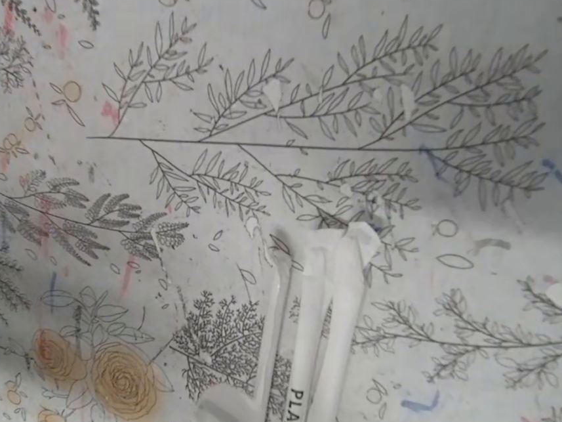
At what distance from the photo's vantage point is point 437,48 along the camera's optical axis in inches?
5.91

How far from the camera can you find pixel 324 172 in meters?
0.16

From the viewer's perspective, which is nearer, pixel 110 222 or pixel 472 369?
pixel 472 369

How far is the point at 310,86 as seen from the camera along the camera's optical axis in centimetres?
16.1

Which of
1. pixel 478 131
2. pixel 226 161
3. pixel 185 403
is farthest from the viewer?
pixel 185 403

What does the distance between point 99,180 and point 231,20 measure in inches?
3.29

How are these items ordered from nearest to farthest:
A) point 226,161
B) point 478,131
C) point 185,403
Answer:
point 478,131, point 226,161, point 185,403

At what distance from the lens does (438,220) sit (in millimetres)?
158

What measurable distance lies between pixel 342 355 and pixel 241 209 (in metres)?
0.07

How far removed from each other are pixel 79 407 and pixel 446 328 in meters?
0.18

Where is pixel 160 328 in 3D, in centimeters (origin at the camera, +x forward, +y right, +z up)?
(19.3, -5.6, -5.0)

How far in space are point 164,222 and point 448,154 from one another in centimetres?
11.0

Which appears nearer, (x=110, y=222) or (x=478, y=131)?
(x=478, y=131)

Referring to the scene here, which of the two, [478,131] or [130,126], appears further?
[130,126]

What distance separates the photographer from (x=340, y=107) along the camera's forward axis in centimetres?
16.0

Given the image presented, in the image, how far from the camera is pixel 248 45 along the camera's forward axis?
0.536 feet

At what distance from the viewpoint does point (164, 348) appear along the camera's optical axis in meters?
0.19

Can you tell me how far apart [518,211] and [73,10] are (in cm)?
18.0

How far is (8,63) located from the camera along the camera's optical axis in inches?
7.43

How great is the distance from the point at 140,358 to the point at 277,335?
70 mm

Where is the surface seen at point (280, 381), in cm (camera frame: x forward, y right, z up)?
(18.2, -0.1, -6.7)

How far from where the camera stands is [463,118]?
15.2 centimetres

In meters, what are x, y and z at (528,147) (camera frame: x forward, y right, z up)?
(0.149, 0.076, 0.018)
